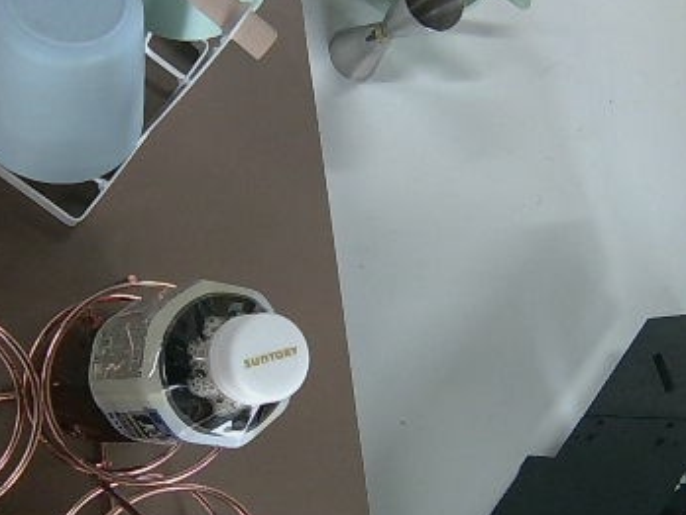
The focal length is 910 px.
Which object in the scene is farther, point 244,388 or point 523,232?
point 523,232

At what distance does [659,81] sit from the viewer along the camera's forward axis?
2.721 feet

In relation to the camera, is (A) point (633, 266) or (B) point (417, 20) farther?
(A) point (633, 266)

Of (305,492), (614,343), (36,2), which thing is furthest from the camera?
(614,343)

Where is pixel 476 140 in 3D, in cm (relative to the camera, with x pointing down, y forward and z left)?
(-9.2, 73.3, -10.6)

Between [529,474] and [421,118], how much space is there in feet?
0.939

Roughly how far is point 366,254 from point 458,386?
0.125m

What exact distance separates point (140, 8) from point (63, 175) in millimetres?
87

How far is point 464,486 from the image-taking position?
2.253 ft

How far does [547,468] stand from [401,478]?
11.4 centimetres

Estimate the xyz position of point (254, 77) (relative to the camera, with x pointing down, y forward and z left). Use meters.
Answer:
(-0.106, 0.546, 0.052)

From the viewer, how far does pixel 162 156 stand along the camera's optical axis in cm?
51.5

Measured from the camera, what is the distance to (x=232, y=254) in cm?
52.5

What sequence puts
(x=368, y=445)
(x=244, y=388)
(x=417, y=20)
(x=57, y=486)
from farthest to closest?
(x=368, y=445) > (x=417, y=20) > (x=57, y=486) > (x=244, y=388)

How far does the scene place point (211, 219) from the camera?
52.3 centimetres

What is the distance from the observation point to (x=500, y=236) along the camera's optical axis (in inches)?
28.81

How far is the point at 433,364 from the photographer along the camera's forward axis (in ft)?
2.260

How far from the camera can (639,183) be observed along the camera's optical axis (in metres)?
0.803

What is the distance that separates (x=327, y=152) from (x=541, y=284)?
0.211 m

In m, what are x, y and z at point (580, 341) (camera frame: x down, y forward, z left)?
(0.069, 0.754, -0.196)

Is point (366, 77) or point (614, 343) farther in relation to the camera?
point (614, 343)

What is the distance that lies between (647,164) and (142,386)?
60.5cm

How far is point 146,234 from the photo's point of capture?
50.5 centimetres
